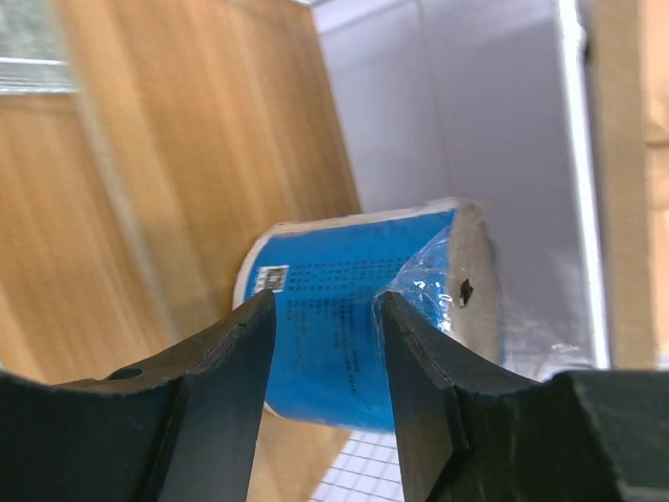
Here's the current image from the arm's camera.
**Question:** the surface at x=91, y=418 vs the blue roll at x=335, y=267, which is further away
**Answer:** The blue roll at x=335, y=267 is the more distant one.

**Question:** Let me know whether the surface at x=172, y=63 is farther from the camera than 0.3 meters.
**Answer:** No.

